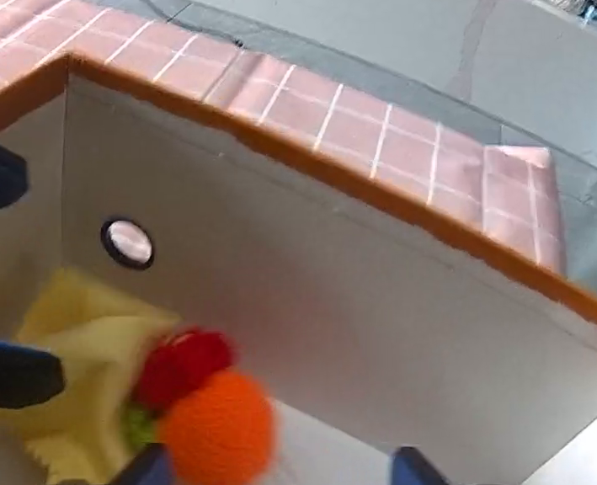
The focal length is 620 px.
### I need the actual distance from the spot at pixel (x=485, y=119) to the spot at pixel (x=422, y=427), not the on-screen one. Use m.
approx 1.313 m

### I need the actual distance from the spot at pixel (x=141, y=159) to the spot at pixel (x=225, y=100), not the on-screen one. Use m.
approx 0.212 m

### I need the actual distance from the spot at pixel (x=168, y=128) to the spot at pixel (x=350, y=425), not the on-screen one. Use m.
approx 0.134 m

### I need to know: is the spot at pixel (x=571, y=115) nearer the camera than the spot at pixel (x=168, y=128) is?
No

### Depth check: which is nearer the camera, the spot at pixel (x=225, y=100) or the spot at pixel (x=350, y=425)?
It's the spot at pixel (x=350, y=425).

### Is the spot at pixel (x=422, y=427) nearer the camera than the spot at pixel (x=485, y=119), or is it the reverse?
That's the spot at pixel (x=422, y=427).

### I want to know how far the spot at pixel (x=141, y=159) is from the camera. Use m.
I'd say 0.201 m.

